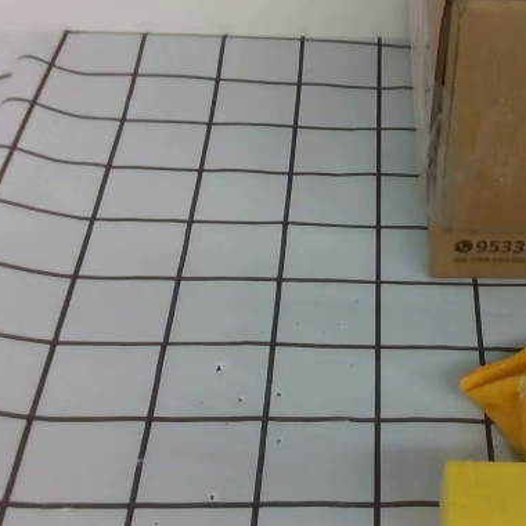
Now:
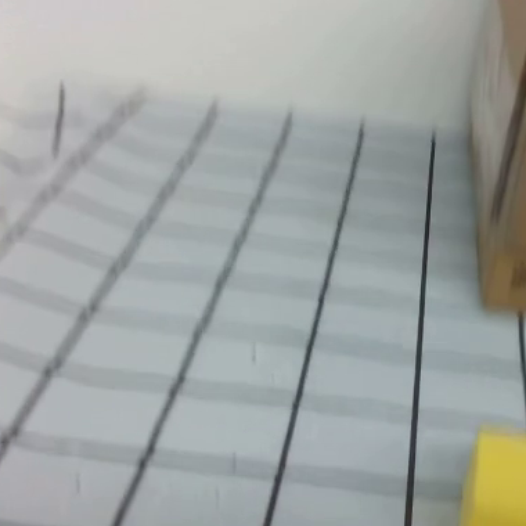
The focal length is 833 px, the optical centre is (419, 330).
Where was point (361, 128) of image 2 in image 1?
[301, 53]
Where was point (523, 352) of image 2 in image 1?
[479, 325]
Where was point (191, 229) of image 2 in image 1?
[139, 222]
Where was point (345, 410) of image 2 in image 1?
[311, 422]
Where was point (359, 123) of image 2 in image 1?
[298, 46]
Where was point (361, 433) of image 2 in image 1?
[328, 447]
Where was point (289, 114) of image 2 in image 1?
[223, 41]
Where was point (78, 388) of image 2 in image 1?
[57, 436]
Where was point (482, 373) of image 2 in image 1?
[439, 357]
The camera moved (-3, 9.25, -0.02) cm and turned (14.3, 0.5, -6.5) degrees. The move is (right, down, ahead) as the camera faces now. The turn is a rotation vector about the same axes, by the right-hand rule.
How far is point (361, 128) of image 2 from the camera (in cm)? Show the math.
In image 1: (301, 53)
Lens distortion: small
Without the rotation = (301, 53) rotated by (-14.3, -0.5, 6.5) degrees = (319, 259)
Disparity in y = 259 - 128 = 131 px
Pixels from centre = 259 - 330 = -71 px
Depth = (focal length × move down - pixels from centre × move ahead) / disparity = (833 × 9.25 - (-71) × (-0.02)) / 131 = (7705.25 - 1.42) / 131 = 7703.83 / 131 = 58.8 cm
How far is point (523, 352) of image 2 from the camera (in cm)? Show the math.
In image 1: (479, 325)
Lens distortion: small
Without the rotation = (479, 325) rotated by (-14.3, -0.5, 6.5) degrees = (462, 543)
Disparity in y = 543 - 352 = 191 px
Pixels from centre = 543 - 330 = 213 px
Depth = (focal length × move down - pixels from centre × move ahead) / disparity = (833 × 9.25 - 213 × (-0.02)) / 191 = (7705.25 - (-4.26)) / 191 = 7709.51 / 191 = 40.4 cm
